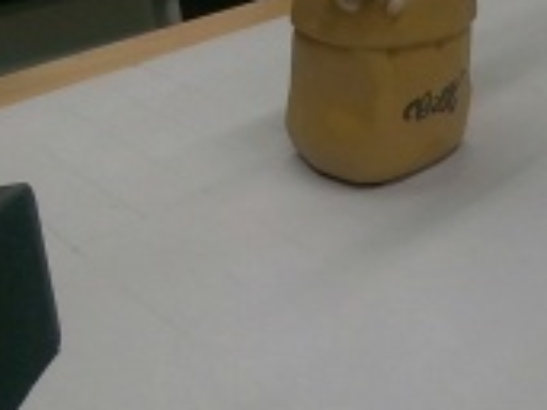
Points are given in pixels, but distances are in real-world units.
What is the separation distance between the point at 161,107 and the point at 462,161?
0.167 m

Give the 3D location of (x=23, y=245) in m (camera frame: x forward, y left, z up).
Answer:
(0.088, 0.030, -0.005)

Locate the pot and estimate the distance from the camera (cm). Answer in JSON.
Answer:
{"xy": [382, 75], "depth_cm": 27.1}

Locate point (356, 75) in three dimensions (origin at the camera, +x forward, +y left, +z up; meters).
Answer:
(0.274, -0.033, 0.050)

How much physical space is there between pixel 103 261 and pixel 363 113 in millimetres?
115

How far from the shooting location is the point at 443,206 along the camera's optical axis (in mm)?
280

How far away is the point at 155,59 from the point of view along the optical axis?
1.485 ft

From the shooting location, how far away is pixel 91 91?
416 mm

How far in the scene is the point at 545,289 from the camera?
231 mm

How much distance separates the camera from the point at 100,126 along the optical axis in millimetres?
372

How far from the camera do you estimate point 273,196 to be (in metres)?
0.298

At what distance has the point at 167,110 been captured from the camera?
15.12 inches

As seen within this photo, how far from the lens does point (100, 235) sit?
0.284 metres

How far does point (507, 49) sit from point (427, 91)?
171 millimetres

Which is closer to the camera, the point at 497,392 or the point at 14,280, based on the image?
the point at 14,280

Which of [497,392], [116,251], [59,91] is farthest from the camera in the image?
[59,91]

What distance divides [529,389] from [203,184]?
170 mm

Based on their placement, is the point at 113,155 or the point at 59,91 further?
the point at 59,91
